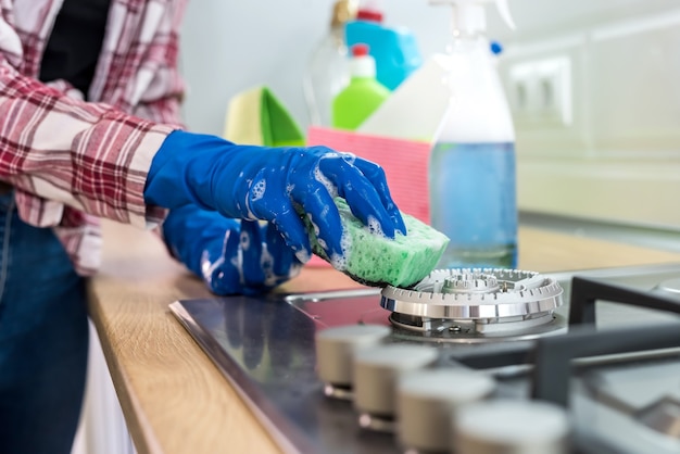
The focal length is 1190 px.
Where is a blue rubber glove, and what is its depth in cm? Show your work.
Position in the image: (273, 187)
Endpoints: (151, 165), (399, 213)
Size in pixels = √((399 − 151)² + (213 − 165)²) = 253 px
Real size ≈ 20.7 cm
Distance from the camera = focal length × real size ÷ size in pixels = 1190 × 20.7 ÷ 253 = 97.4 cm
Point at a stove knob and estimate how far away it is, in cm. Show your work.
Position in the image: (385, 380)
Endpoints: (359, 421), (407, 344)
Size in pixels = √((407 − 359)² + (421 − 344)²) = 91 px
Real size ≈ 5.3 cm
Distance from the camera = focal length × real size ÷ size in pixels = 1190 × 5.3 ÷ 91 = 69.3 cm
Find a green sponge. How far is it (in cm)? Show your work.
Position in the image: (385, 251)
Endpoints: (312, 242), (440, 256)
Size in pixels = √((440 − 312)² + (256 − 242)²) = 129 px
Real size ≈ 10.0 cm
Distance from the camera = focal length × real size ÷ size in pixels = 1190 × 10.0 ÷ 129 = 92.2 cm
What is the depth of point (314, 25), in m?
1.987
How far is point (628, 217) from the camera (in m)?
1.497
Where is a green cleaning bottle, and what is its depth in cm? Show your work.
Position in the image: (359, 91)
Endpoints: (348, 128), (367, 46)
Size in pixels = √((367 − 348)² + (128 − 46)²) = 84 px
Real size ≈ 10.8 cm
Distance from the camera = focal length × real size ÷ size in pixels = 1190 × 10.8 ÷ 84 = 153.0 cm
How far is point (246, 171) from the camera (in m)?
1.004
